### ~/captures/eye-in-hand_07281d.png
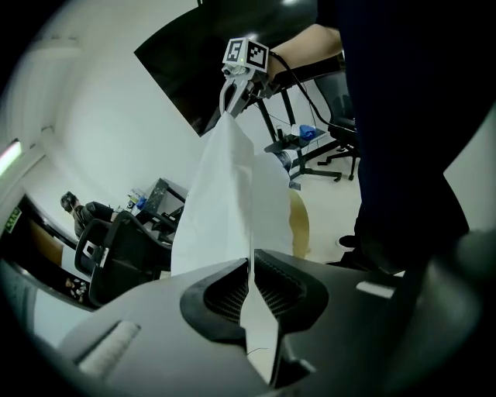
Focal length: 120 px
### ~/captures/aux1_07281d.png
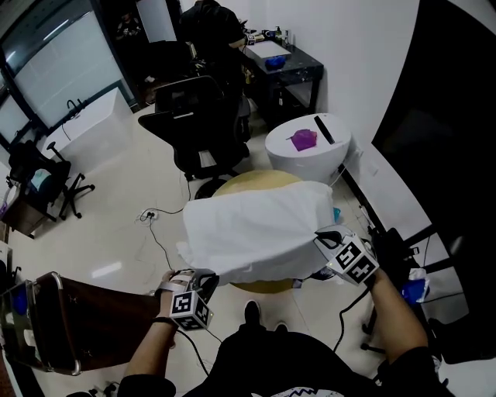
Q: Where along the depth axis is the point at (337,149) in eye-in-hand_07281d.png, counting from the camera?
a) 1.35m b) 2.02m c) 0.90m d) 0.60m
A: a) 1.35m
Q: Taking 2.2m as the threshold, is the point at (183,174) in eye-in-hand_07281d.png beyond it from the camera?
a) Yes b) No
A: b) No
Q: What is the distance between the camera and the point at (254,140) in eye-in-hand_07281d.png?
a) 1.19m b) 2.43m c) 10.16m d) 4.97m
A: a) 1.19m
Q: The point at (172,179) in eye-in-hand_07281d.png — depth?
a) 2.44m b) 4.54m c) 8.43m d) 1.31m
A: d) 1.31m
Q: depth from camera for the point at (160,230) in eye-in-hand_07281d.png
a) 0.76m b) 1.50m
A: b) 1.50m
